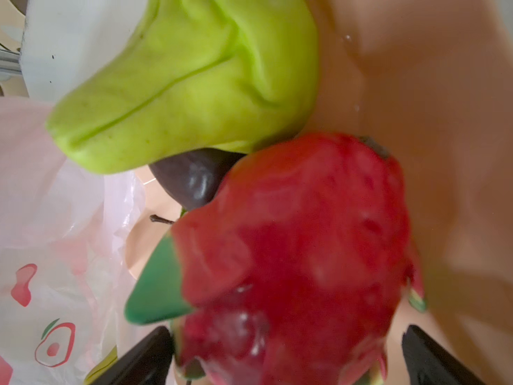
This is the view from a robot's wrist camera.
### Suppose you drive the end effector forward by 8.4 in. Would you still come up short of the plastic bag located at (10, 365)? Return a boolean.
false

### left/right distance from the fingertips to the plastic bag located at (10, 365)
0.317 m left

